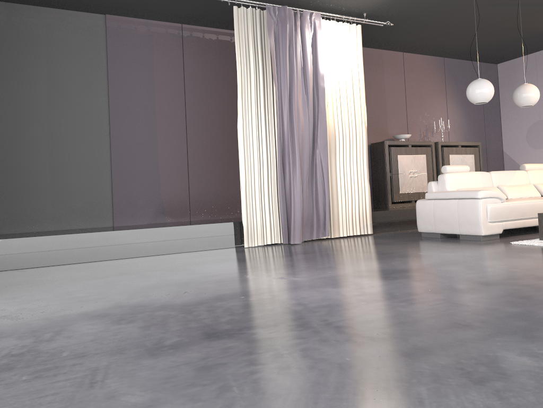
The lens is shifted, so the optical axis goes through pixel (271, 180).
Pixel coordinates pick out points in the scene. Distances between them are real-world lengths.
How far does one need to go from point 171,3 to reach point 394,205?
14.6ft

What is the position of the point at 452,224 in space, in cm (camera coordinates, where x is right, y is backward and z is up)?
(201, -522, -49)

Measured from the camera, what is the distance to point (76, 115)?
5788 mm

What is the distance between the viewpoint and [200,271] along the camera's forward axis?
3.82 m

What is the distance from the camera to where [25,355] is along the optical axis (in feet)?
6.03

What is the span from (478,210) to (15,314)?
430 cm

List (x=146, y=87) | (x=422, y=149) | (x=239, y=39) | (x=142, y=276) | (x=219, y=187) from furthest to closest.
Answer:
(x=422, y=149) → (x=219, y=187) → (x=146, y=87) → (x=239, y=39) → (x=142, y=276)

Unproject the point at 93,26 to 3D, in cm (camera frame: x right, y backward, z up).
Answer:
(-225, -594, 194)

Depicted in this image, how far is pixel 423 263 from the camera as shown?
365 cm

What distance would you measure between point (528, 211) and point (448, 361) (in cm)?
433

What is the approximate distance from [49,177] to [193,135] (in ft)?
6.18

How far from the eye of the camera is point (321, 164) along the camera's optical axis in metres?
5.83

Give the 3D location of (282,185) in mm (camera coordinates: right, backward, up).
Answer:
(128, -5549, -52)

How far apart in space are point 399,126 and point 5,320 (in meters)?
6.96

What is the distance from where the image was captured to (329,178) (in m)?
6.01

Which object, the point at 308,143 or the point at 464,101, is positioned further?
the point at 464,101

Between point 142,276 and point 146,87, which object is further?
point 146,87

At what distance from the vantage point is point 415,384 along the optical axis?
138cm

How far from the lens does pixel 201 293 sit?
9.50 feet

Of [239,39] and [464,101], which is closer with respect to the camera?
[239,39]

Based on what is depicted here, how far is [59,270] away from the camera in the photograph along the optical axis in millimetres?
4276

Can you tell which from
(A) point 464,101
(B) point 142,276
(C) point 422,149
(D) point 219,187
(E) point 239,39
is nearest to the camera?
(B) point 142,276

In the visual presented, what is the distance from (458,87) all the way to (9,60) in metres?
7.43
